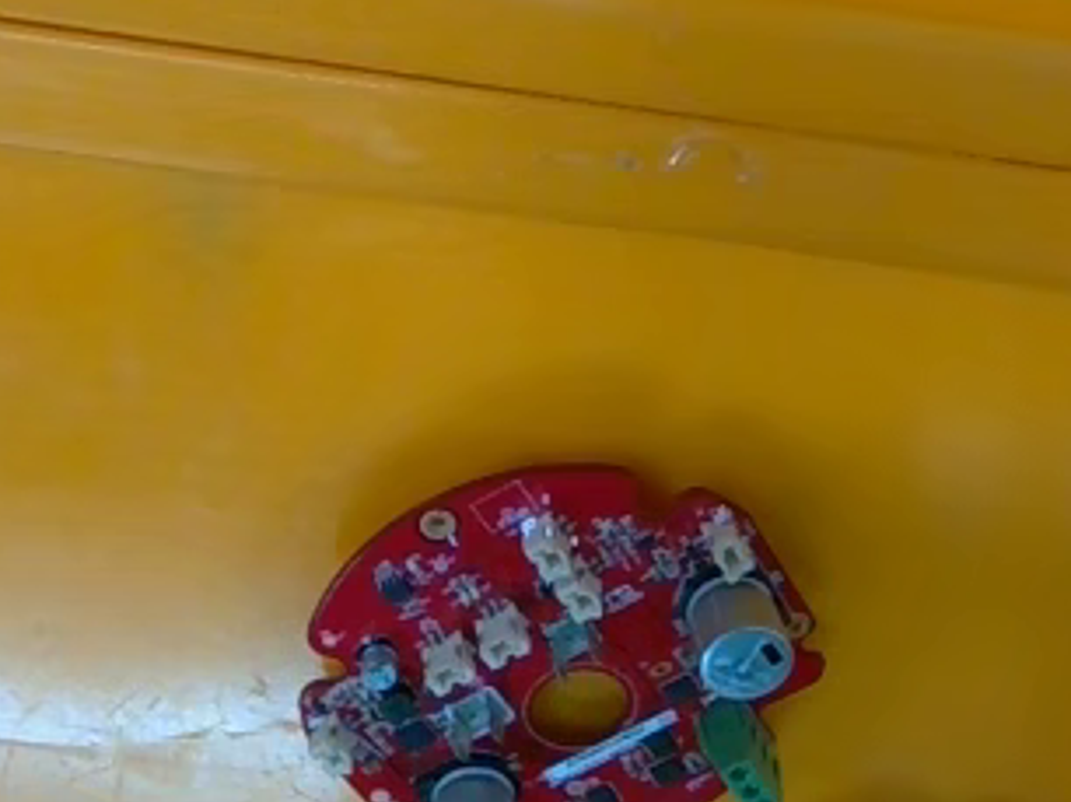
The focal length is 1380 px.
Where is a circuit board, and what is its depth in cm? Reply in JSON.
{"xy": [463, 621], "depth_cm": 24.3}
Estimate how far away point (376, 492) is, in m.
0.251
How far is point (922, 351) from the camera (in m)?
0.242
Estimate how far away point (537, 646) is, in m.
0.247
